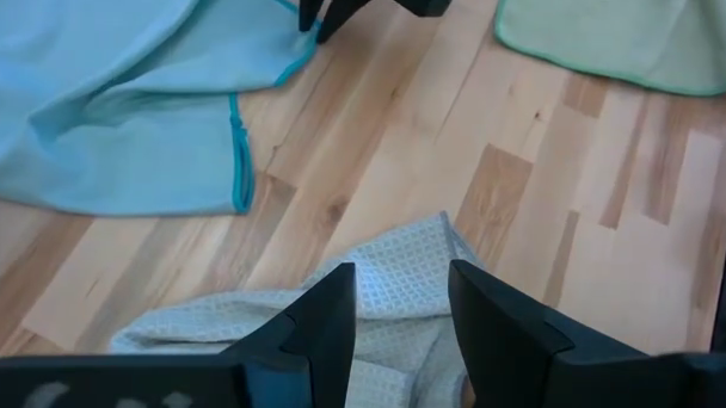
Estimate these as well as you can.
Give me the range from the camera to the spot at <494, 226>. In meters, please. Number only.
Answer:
0.328
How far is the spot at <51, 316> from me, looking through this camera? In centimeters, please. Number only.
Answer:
28.4
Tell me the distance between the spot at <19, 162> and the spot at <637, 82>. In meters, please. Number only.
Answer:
0.554
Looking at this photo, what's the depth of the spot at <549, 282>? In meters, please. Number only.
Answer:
0.316
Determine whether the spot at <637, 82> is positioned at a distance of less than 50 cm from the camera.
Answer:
yes
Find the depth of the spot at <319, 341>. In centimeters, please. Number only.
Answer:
6.2
